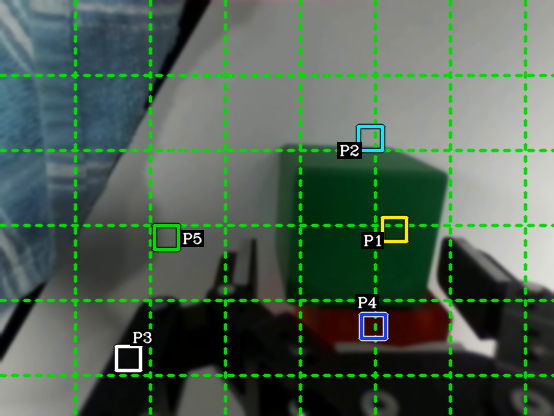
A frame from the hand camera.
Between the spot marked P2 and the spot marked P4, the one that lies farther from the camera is the spot marked P2.
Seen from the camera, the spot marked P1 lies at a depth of 130 mm.
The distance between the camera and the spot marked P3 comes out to 89 mm.
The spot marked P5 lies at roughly 177 mm from the camera.
